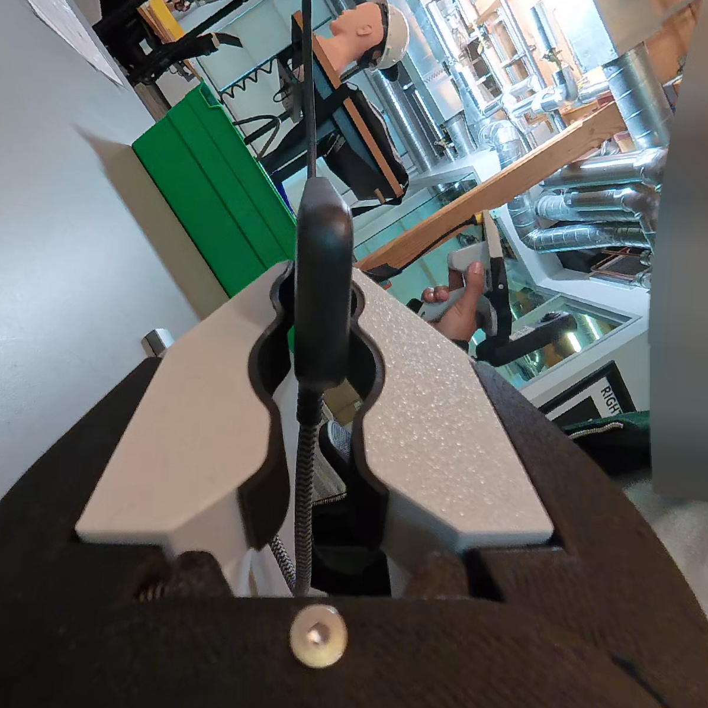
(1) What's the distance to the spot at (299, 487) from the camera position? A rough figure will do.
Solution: It's roughly 14 cm from the lens.
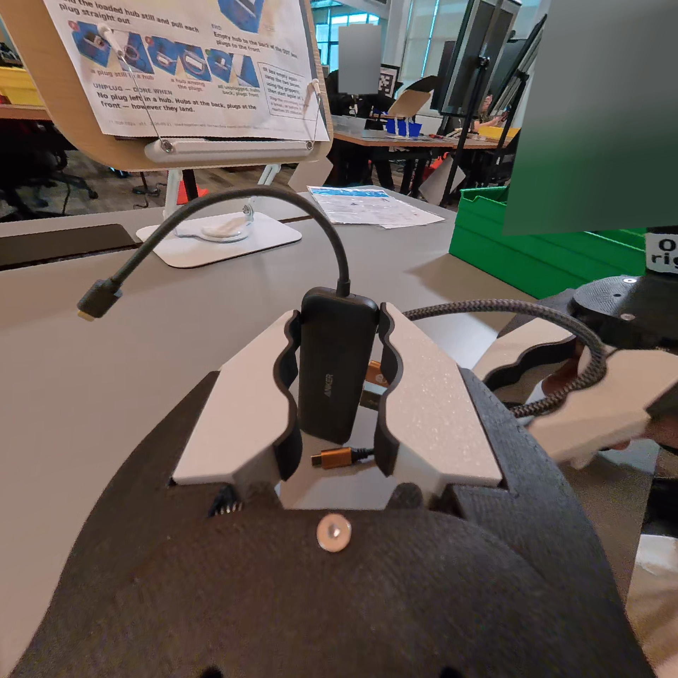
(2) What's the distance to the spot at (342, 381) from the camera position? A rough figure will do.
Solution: It's roughly 16 cm from the lens.
